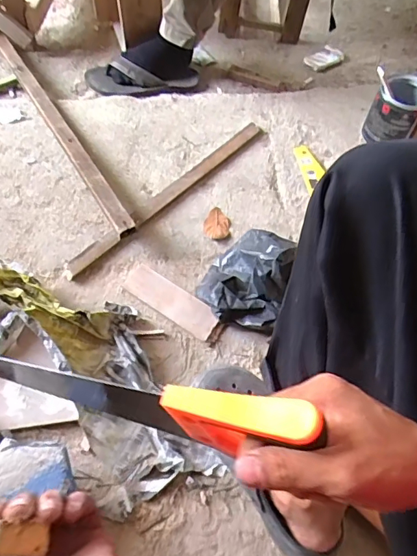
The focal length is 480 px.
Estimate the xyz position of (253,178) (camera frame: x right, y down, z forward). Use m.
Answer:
(0.093, -0.206, 0.977)

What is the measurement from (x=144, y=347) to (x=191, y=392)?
47.8 cm

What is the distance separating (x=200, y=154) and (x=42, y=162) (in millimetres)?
326

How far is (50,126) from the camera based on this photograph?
995 mm

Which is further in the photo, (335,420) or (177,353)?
(177,353)

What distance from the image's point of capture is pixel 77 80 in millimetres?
1143

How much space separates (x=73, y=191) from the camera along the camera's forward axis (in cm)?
93.0

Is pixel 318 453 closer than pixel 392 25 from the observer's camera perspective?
Yes

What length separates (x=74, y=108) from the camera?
1057 mm

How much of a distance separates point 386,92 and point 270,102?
27.0 centimetres

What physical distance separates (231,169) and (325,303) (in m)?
0.64

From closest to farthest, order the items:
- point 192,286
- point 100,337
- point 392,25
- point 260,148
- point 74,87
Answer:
point 100,337 → point 192,286 → point 260,148 → point 74,87 → point 392,25

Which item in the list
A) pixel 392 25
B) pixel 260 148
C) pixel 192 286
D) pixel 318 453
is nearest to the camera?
pixel 318 453

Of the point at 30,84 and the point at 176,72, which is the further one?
the point at 176,72

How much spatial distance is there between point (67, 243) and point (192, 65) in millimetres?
638

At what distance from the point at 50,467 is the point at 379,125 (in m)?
0.89

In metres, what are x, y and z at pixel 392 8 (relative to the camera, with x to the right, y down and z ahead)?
(0.560, -0.822, 1.415)

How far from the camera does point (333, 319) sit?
39.2 cm

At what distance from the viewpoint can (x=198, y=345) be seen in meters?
0.79

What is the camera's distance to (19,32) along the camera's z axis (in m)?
1.13

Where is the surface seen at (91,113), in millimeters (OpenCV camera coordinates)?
(-262, -367, 1047)

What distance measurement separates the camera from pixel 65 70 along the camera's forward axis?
1.18m

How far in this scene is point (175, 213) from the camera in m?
0.93
